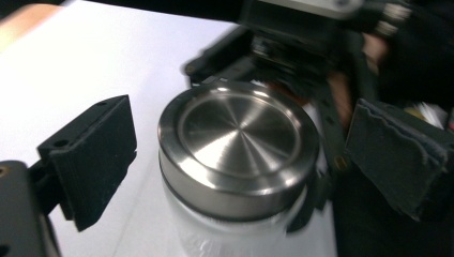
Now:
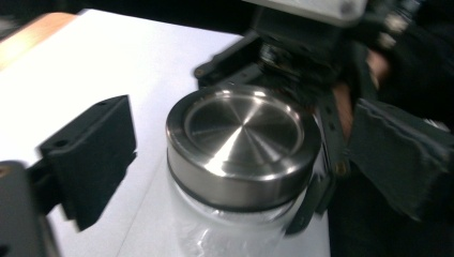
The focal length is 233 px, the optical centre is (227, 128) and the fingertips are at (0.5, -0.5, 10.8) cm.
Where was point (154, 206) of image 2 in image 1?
[151, 203]
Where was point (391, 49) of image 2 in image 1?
[391, 36]
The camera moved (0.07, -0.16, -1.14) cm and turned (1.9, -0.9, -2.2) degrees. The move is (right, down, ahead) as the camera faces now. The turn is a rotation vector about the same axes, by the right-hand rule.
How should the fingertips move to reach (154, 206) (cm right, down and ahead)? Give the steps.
Same point in image 1: (151, 203)
Lens distortion: small
Corrected for the turn = (151, 203) rotated by (-1.9, 0.9, 2.2) degrees = (151, 208)
Shift in x = 151 - 154 = -3 px, too small to triangulate
Depth ~ 24.9 cm
Right of the camera = (x - centre x) * depth / focal length = (154 - 227) * 24.9 / 233 = -7.8 cm
Down from the camera = (y - centre y) * depth / focal length = (206 - 128) * 24.9 / 233 = 8.3 cm
Offset = (right, down, depth) - fingertips = (-7.8, 8.3, 24.9) - (0.5, -0.5, 10.8) = (-8.3, 8.8, 14.1) cm
Would closing now pinch that exact spot? no
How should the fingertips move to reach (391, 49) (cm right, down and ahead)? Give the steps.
Same point in image 1: (391, 36)
Lens distortion: small
Corrected for the turn = (391, 36) rotated by (-1.9, 0.9, 2.2) degrees = (398, 50)
Shift in x = 398 - 391 = 7 px, too small to triangulate
Depth ~ 21.6 cm
Right of the camera ~ 15.4 cm
Down from the camera ~ -7.4 cm
Offset = (right, down, depth) - fingertips = (15.4, -7.4, 21.6) - (0.5, -0.5, 10.8) = (14.9, -6.9, 10.8) cm
Would closing now pinch that exact spot? no
